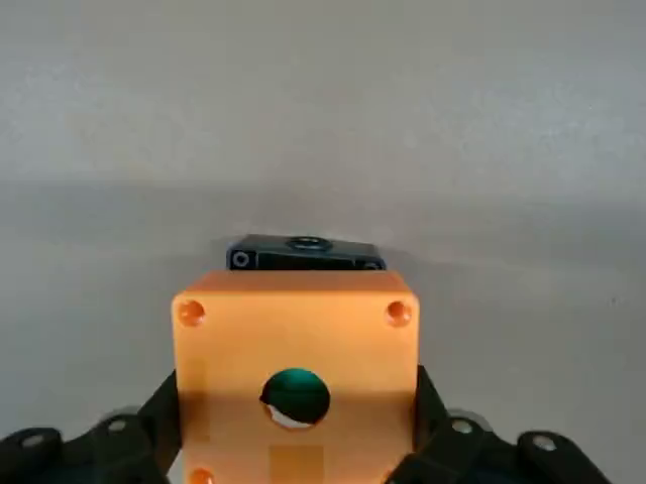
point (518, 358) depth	21.0 cm.
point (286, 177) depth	19.5 cm.
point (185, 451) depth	12.4 cm.
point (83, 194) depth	19.9 cm.
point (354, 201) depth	19.6 cm.
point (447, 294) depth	20.4 cm.
